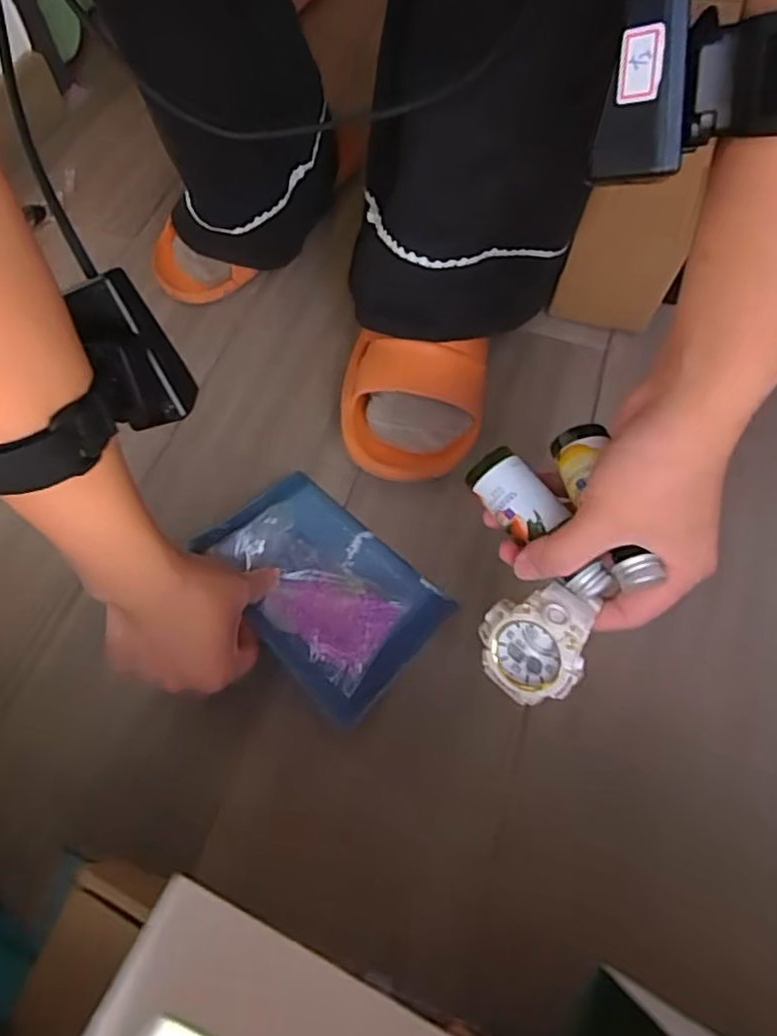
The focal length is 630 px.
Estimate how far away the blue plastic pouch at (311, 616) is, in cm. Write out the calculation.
Opposite edges: (202, 535), (382, 693)
Actual span ~ 15.4 cm
Apparent span = sqrt((382 - 202)**2 + (693 - 535)**2) = 240 px
Distance from the camera = focal length * actual span / apparent span = 630 * 15.4 / 240 = 40.4 cm
